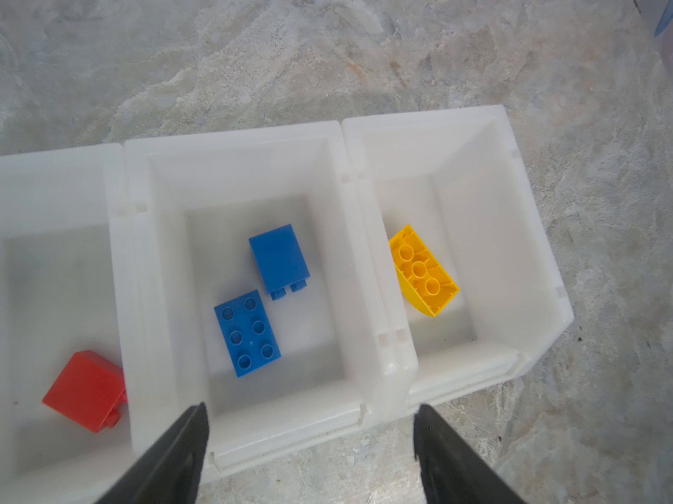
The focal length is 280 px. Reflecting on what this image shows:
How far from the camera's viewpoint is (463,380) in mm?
202

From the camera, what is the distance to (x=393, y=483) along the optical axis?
21.6 centimetres

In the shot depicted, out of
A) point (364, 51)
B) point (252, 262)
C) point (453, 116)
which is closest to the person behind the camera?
point (453, 116)

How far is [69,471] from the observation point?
150 mm

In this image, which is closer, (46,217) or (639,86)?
(46,217)

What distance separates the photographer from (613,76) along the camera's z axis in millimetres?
373

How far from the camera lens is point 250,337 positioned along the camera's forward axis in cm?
18.8

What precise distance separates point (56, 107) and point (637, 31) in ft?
2.116

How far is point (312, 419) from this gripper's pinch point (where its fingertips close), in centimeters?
8.8

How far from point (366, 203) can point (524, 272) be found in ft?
0.399

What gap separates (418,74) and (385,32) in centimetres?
5.3

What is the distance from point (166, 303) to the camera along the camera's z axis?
13.1cm

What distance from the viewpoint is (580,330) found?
28.9 centimetres

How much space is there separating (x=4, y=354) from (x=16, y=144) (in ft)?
0.474

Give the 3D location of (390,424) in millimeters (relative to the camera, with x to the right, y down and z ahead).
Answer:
(41, 127, 224)

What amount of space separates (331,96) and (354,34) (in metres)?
0.075

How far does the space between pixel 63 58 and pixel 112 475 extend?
291mm

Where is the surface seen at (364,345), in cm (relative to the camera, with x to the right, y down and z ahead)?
(1.6, 5.3, 17.2)

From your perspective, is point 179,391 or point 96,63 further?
point 96,63

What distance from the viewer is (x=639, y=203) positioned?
0.341 meters

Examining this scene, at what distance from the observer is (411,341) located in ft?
0.516

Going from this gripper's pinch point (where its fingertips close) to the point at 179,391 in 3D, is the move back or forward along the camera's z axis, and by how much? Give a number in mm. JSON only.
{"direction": "forward", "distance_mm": 36}

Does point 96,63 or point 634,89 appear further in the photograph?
point 634,89

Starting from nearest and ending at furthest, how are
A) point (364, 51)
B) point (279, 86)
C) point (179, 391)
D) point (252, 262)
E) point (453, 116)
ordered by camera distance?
point (179, 391)
point (453, 116)
point (252, 262)
point (279, 86)
point (364, 51)

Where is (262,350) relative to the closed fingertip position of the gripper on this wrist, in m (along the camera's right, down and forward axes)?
(-0.042, 0.010, 0.097)

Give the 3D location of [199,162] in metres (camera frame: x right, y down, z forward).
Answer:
(-0.080, -0.048, 0.158)

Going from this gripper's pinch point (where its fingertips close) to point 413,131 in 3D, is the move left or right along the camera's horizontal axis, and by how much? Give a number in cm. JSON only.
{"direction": "right", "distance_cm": 5.8}
